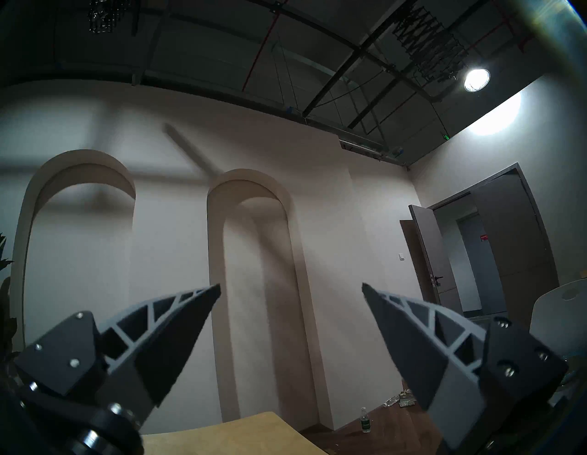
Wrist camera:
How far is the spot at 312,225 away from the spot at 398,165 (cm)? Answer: around 278.8 cm
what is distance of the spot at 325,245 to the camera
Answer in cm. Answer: around 209.2 cm
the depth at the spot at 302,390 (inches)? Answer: around 65.8 in
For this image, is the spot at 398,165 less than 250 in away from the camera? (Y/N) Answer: Y
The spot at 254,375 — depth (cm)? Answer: around 155.5 cm
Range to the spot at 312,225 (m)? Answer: around 2.110 m
